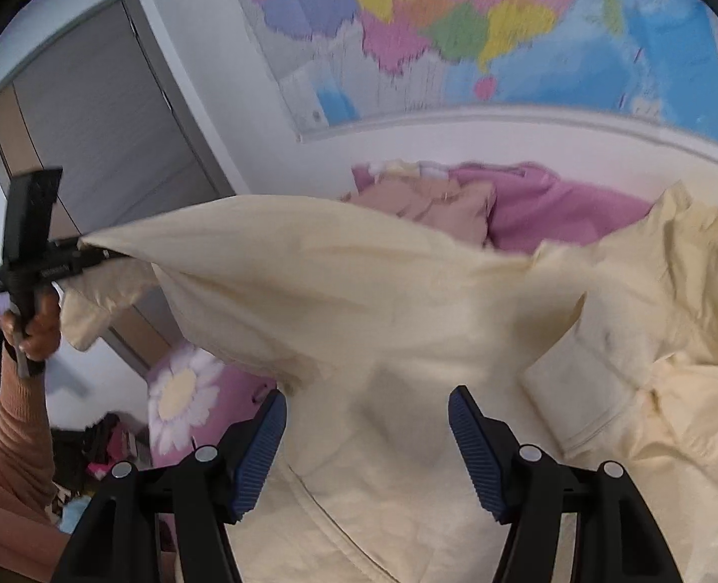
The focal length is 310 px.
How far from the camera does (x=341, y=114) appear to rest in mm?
519

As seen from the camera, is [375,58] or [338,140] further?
[338,140]

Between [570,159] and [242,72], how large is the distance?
79.7cm

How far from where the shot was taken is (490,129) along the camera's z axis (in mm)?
322

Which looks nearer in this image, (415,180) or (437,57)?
(437,57)

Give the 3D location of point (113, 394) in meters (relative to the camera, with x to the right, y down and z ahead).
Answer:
(-1.206, 0.469, 1.086)

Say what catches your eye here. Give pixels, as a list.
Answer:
- large cream jacket (464, 331)
- pink flowered bed (183, 396)
- grey wardrobe door (109, 136)
- map (490, 35)

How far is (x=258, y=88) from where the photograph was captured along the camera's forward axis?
2.109 ft

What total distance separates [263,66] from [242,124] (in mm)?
339

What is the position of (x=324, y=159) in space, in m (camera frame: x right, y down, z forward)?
(-0.080, -0.311, 0.675)

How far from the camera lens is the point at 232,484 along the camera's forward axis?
61 mm

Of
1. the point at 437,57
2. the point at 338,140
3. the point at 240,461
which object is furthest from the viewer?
the point at 338,140

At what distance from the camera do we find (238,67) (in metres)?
0.628

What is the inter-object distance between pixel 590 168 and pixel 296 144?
0.673 metres

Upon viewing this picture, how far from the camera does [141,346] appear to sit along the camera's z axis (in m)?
1.184

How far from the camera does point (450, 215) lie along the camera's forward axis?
35.2 centimetres

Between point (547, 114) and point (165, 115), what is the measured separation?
4.241ft

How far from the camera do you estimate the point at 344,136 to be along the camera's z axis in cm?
56.3
